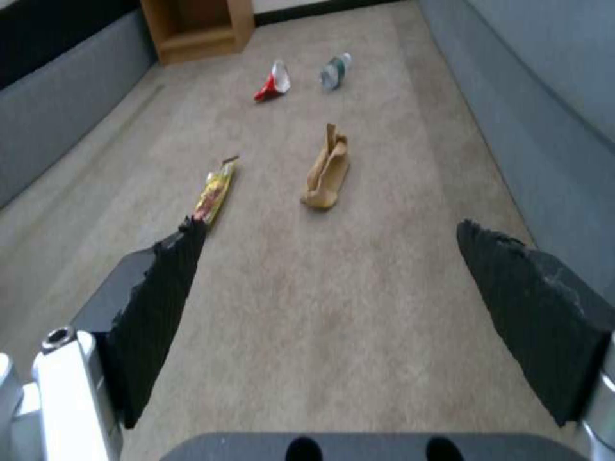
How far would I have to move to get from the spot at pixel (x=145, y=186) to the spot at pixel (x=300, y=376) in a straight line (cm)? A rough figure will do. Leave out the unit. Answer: 61
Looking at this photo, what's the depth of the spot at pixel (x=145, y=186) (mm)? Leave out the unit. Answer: 804
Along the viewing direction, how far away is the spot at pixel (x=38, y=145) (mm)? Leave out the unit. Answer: 922
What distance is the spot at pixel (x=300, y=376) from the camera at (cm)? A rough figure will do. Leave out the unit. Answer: 42
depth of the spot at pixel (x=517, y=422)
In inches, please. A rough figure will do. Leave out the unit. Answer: 14
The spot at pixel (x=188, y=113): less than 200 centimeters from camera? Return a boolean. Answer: True
